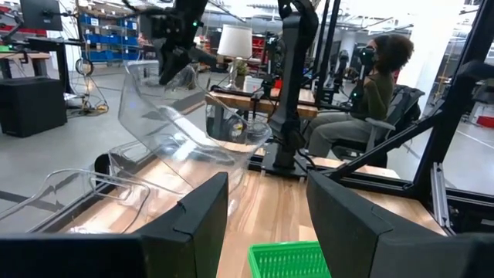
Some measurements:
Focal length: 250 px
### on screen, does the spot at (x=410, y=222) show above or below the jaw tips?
below

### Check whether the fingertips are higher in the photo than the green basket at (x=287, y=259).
yes

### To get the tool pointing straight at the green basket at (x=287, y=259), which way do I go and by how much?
right 4.4 cm, down 22.2 cm

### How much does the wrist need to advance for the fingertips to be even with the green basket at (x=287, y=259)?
about 17.8 cm

